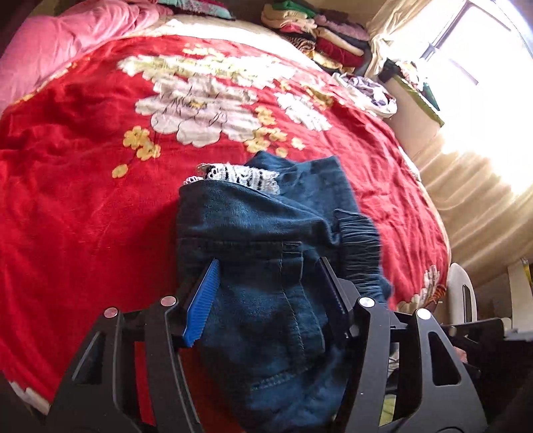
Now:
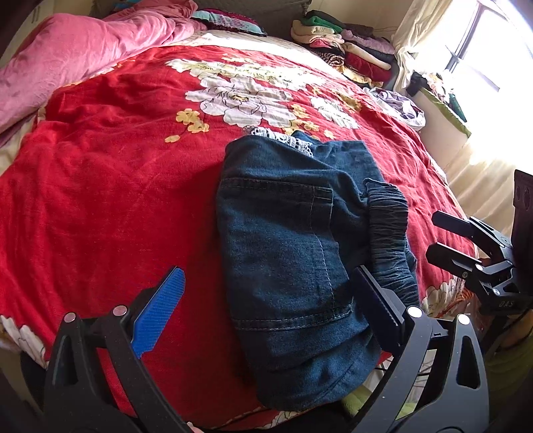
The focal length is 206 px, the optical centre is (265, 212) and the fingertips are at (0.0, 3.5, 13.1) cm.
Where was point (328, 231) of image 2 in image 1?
[299, 285]
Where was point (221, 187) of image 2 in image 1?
[180, 245]
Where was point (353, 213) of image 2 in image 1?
[324, 256]
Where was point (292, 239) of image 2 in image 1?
[261, 307]
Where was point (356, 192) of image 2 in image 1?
[328, 234]
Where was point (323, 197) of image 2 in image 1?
[293, 251]
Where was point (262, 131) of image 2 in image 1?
[220, 170]
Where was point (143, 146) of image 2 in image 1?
[89, 184]
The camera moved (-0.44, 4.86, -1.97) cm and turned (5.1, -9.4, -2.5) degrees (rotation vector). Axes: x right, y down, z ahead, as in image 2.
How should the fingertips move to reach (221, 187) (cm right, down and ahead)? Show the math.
In image 1: (180, 245)
Lens distortion: small
Without the rotation = (180, 245) rotated by (-5.1, 9.4, 2.5) degrees = (215, 259)
Parallax in y = 259 − 187 = 72 px
Pixels from centre = 259 − 212 = 47 px
Depth = (focal length × move down − pixels from centre × move ahead) ÷ parallax = (206 × 4.86 − 47 × (-1.97)) ÷ 72 = (1001.16 − (-92.59)) ÷ 72 = 1093.75 ÷ 72 = 15.2 cm
Right of the camera = (x − centre x) × depth ÷ focal length = (221 − 265) × 15.2 ÷ 206 = -3.2 cm
Down from the camera = (y − centre y) × depth ÷ focal length = (187 − 212) × 15.2 ÷ 206 = -1.8 cm
Offset = (right, down, depth) − fingertips = (-3.2, -1.8, 15.2) − (0.0, 3.5, 13.1) = (-3.2, -5.3, 2.1) cm
If I closed now, would that point be between the fingertips? no
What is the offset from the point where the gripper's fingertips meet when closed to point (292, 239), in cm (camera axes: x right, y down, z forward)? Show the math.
In image 1: (261, 307)
Lens distortion: small
Without the rotation = (261, 307) rotated by (-5.1, 9.4, 2.5) degrees = (291, 332)
Parallax in y = 332 − 239 = 93 px
Pixels from centre = 332 − 212 = 120 px
Depth = (focal length × move down − pixels from centre × move ahead) ÷ parallax = (206 × 4.86 − 120 × (-1.97)) ÷ 93 = (1001.16 − (-236.4)) ÷ 93 = 1237.56 ÷ 93 = 13.3 cm
Right of the camera = (x − centre x) × depth ÷ focal length = (292 − 265) × 13.3 ÷ 206 = 1.7 cm
Down from the camera = (y − centre y) × depth ÷ focal length = (239 − 212) × 13.3 ÷ 206 = 1.7 cm
Offset = (right, down, depth) − fingertips = (1.7, 1.7, 13.3) − (0.0, 3.5, 13.1) = (1.7, -1.8, 0.2) cm
If I closed now, would that point be between the fingertips? maybe
